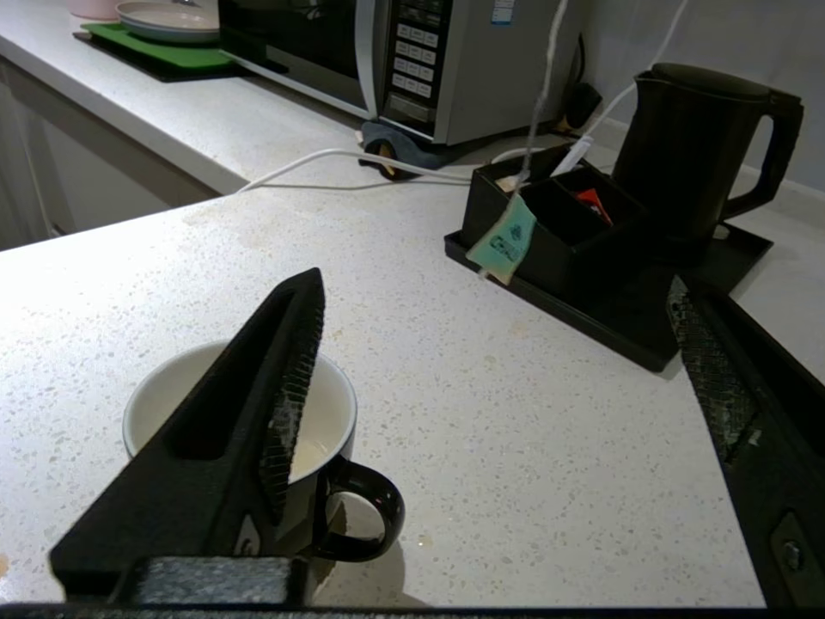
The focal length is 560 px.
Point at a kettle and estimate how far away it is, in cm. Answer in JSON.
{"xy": [701, 110], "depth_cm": 53.8}
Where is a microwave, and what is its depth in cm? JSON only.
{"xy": [426, 65], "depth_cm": 68.3}
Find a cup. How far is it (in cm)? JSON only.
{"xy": [326, 475], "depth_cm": 22.8}
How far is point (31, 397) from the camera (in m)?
0.34
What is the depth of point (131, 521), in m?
0.07
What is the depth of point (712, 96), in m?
0.53
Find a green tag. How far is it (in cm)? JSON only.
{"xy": [498, 252], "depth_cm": 51.3}
